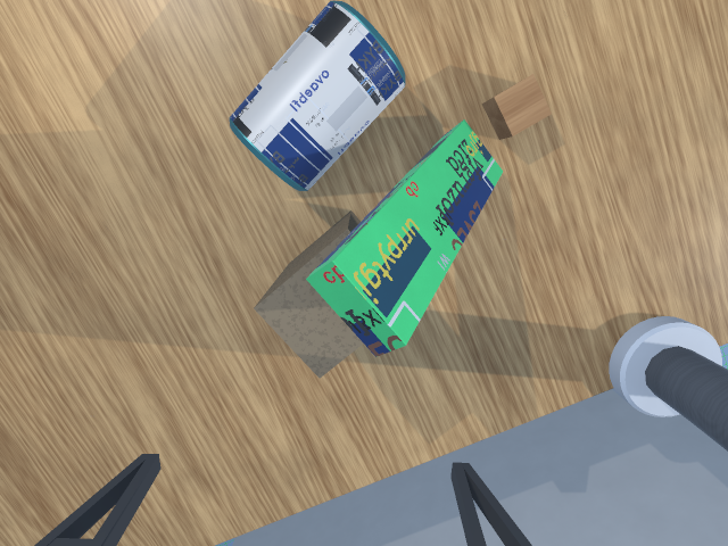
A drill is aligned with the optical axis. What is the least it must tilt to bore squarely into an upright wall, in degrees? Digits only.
77

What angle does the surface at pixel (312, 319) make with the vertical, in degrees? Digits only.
90

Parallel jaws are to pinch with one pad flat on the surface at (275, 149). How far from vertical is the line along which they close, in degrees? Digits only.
10

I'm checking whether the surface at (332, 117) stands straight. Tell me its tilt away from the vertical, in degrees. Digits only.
59

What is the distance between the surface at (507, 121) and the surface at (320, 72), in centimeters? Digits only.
14.3

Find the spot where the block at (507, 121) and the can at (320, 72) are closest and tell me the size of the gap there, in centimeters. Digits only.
6.6

